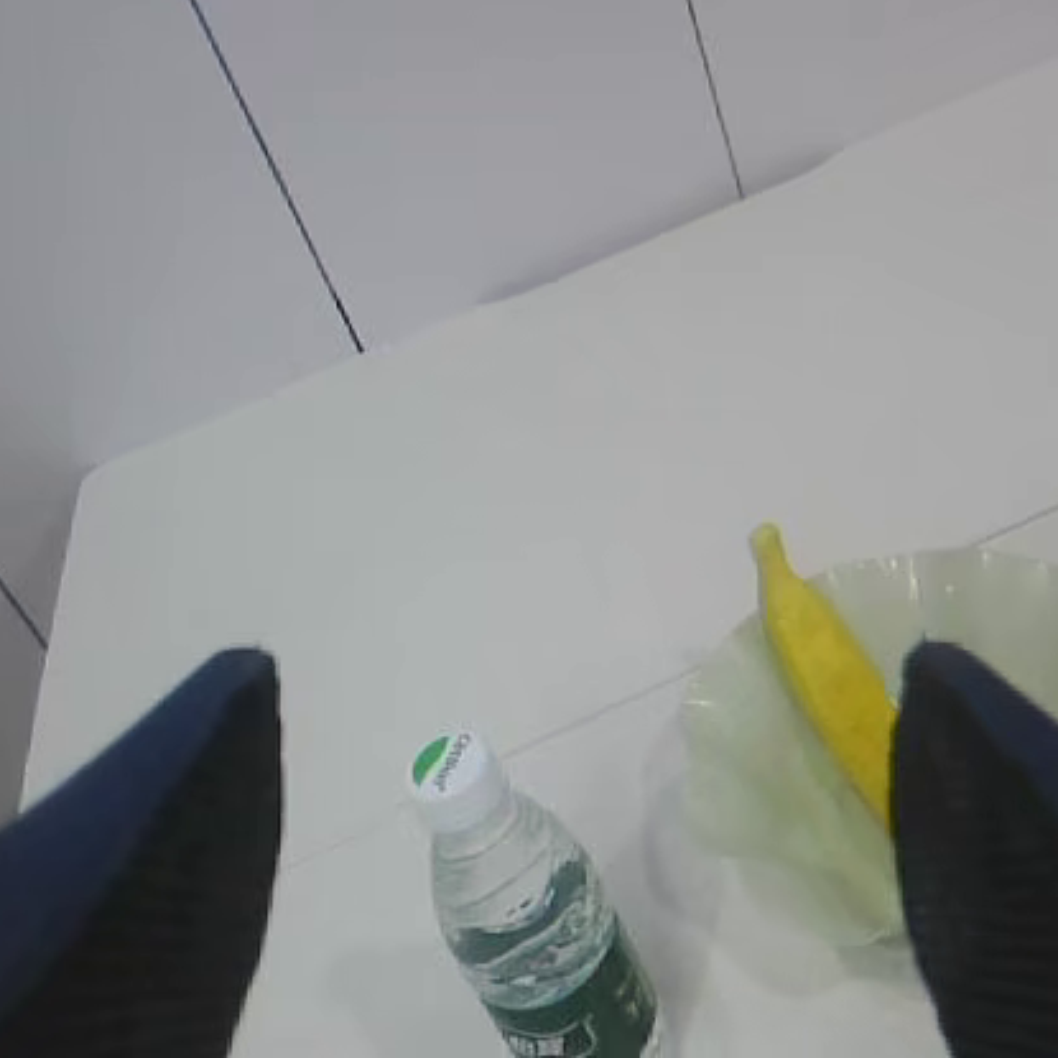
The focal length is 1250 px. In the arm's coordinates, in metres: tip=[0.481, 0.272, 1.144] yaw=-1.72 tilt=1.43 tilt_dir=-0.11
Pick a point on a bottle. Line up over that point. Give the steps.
Bottle: at (539, 942)
Where the gripper would land: below the picture
Error right in the picture ≈ -0.092 m
Error up in the picture ≈ 0.199 m
Picture right, in the arm's axes = (cos(yaw), sin(yaw)) = (cos(-1.72), sin(-1.72)) = (-0.149, -0.989)
Picture up, in the arm's axes = (-sin(yaw), cos(yaw)) = (0.989, -0.149)
Move = error right × picture right + error up × picture up = -0.092 × (-0.149, -0.989) + 0.199 × (0.989, -0.149) = (0.211, 0.061) m
New position = tip + move = (0.481, 0.272) + (0.211, 0.061) = (0.692, 0.333) m
Distance to move = √(0.211² + 0.061²) = 0.220 m
Lined up before the move (within 0.02 m)? 0.220 ≥ 0.02, so no
